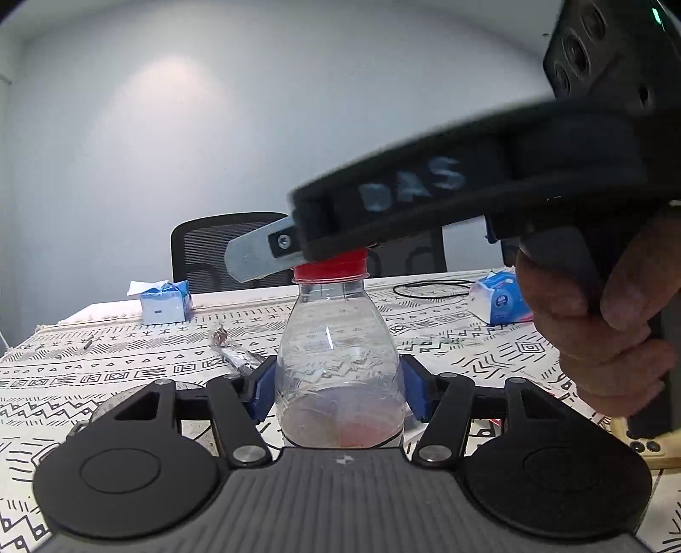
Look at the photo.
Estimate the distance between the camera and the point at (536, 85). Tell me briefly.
Around 199 cm.
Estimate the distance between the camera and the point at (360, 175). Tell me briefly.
Around 7 cm.
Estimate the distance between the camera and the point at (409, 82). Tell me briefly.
Around 171 cm.
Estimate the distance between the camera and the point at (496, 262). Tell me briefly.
Around 193 cm.
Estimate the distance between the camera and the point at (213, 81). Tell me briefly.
Around 141 cm.
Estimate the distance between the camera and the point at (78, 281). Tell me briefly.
Around 132 cm.
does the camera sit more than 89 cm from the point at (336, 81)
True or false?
True
